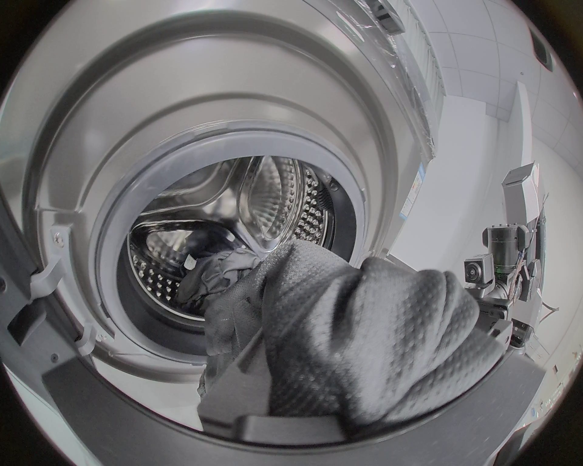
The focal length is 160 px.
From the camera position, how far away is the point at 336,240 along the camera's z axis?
0.249 meters

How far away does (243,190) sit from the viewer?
15.08 inches

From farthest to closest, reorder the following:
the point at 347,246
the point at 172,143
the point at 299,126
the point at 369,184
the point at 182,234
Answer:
the point at 182,234 → the point at 347,246 → the point at 369,184 → the point at 299,126 → the point at 172,143

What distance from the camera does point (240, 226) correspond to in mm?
417

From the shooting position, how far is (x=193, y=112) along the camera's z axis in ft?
0.210

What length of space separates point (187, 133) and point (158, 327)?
223mm

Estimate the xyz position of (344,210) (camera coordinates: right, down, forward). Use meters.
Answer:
(0.067, -0.029, 0.193)

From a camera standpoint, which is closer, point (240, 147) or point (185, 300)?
point (240, 147)

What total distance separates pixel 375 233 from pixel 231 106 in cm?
25.6

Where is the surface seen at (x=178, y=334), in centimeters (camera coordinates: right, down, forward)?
(-16.3, 14.8, 17.4)

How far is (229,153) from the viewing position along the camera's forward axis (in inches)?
3.18

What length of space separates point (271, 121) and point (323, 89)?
51mm

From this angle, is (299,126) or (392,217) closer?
(299,126)

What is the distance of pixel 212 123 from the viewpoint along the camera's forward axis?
72 millimetres

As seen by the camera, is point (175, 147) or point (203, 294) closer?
point (175, 147)

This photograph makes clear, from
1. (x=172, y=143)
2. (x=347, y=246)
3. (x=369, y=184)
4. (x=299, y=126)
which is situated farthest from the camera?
(x=347, y=246)

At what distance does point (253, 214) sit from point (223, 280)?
21.3cm

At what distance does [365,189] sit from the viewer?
0.169 metres

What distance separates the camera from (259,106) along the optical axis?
0.080 m

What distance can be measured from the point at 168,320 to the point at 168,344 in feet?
0.153

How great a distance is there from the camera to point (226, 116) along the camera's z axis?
7.4 centimetres

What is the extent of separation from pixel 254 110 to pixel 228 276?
28.3 cm

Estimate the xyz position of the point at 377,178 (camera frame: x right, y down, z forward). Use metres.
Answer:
(0.107, -0.067, 0.174)
